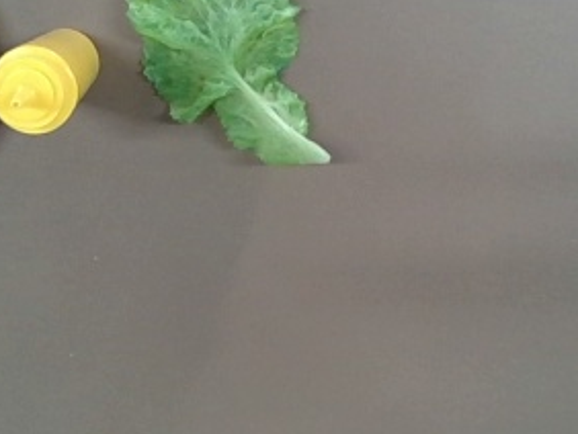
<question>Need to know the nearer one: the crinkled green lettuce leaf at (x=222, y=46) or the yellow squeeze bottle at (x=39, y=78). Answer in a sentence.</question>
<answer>Measured from the camera, the closer of the crinkled green lettuce leaf at (x=222, y=46) and the yellow squeeze bottle at (x=39, y=78) is the yellow squeeze bottle.</answer>
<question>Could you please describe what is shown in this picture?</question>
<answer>The picture shows a crinkled green lettuce leaf and a yellow squeeze bottle near the top of a plain greyish-brown surface.</answer>
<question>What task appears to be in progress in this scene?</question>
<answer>Unclear; possibly handling food items.</answer>
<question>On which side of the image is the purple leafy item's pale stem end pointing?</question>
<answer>The leafy item is green; its stem points toward the lower right.</answer>
